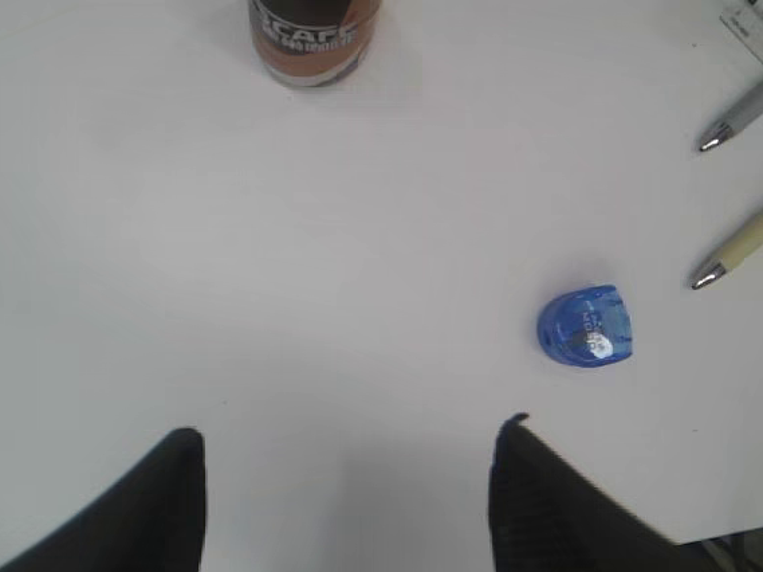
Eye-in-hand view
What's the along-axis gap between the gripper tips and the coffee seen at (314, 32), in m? 0.18 meters
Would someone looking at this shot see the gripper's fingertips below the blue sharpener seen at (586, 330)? yes
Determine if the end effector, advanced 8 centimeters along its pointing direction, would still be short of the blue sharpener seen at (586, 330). yes
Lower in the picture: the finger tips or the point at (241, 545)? the point at (241, 545)
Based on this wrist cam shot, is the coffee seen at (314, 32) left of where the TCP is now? yes
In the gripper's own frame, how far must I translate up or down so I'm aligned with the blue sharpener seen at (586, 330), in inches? down 2 inches
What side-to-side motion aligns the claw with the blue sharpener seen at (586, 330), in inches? right 4 inches
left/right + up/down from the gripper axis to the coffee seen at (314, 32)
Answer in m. left 0.01 meters, then up 0.08 meters
